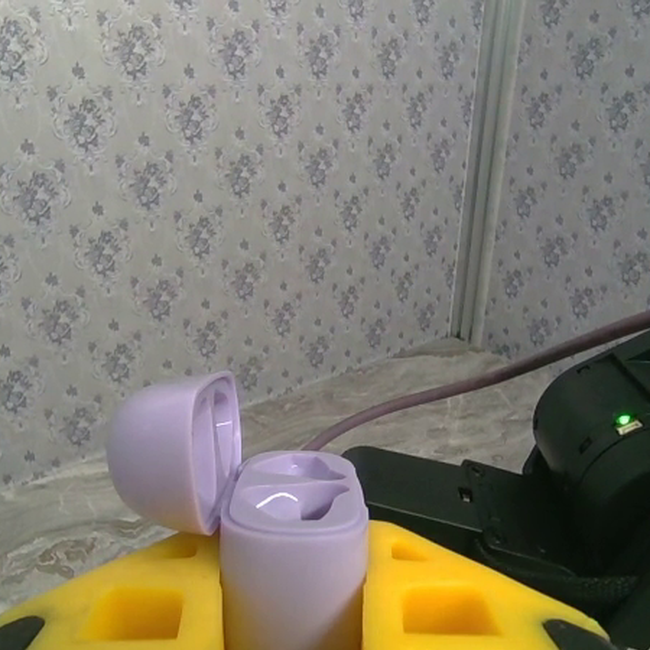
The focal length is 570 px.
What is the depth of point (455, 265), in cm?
95.4
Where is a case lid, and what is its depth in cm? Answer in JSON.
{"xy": [175, 455], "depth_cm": 7.0}
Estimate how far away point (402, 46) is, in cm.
74.4
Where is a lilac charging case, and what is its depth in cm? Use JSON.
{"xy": [291, 578], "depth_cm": 6.9}
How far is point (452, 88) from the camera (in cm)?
82.0
